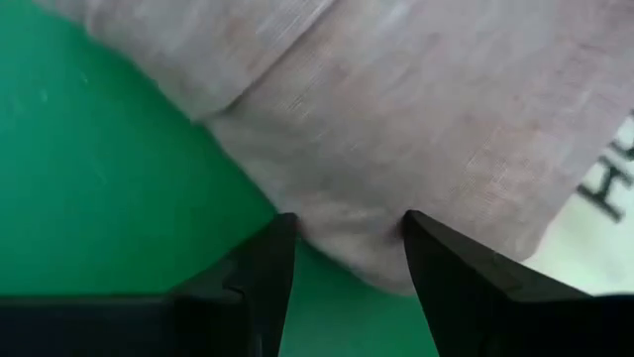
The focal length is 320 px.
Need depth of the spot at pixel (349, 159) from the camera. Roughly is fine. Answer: 110 mm
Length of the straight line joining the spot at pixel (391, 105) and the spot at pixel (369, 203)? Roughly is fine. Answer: 35 mm
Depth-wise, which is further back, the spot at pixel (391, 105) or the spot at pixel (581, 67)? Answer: The spot at pixel (581, 67)
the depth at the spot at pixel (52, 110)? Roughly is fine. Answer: 106 mm
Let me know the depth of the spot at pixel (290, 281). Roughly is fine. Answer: 99 mm
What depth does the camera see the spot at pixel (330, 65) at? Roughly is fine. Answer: 106 mm
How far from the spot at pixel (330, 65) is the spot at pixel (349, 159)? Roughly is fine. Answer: 31 mm
